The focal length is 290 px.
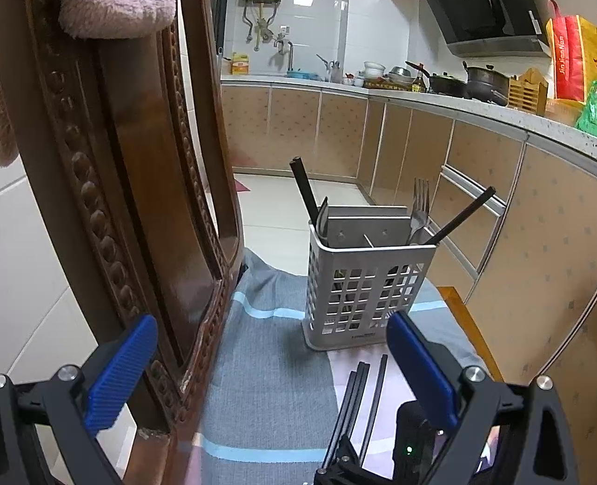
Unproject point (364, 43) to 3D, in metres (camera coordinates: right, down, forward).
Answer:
(0.575, -1.599, 1.878)

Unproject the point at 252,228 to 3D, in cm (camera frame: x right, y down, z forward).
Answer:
(-23.6, -7.1, 147.2)

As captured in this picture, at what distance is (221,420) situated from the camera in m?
0.25

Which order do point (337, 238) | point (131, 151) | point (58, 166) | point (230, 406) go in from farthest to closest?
point (337, 238) > point (230, 406) > point (131, 151) > point (58, 166)

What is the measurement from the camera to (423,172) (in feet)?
3.96

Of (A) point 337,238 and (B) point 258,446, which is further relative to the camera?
(A) point 337,238

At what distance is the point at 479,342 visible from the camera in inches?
14.48

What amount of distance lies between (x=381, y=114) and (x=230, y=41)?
5.089 ft

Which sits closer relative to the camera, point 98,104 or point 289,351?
point 98,104

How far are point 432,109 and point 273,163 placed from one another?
1.39 m

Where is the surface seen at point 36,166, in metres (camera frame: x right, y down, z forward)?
(-0.111, -0.032, 0.080)

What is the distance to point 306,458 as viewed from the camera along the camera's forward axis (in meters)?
0.22

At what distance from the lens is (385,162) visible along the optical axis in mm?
1684

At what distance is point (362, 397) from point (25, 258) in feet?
2.07

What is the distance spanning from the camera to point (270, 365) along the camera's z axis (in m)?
0.32

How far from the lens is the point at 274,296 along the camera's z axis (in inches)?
16.82

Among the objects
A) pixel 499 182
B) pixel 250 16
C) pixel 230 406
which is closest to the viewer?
pixel 230 406

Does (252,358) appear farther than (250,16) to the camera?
No

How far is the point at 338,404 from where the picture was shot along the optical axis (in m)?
0.28

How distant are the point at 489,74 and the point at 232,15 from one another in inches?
86.09

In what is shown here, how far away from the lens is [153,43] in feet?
0.51

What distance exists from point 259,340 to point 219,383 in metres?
0.08

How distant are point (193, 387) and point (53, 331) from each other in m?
0.54
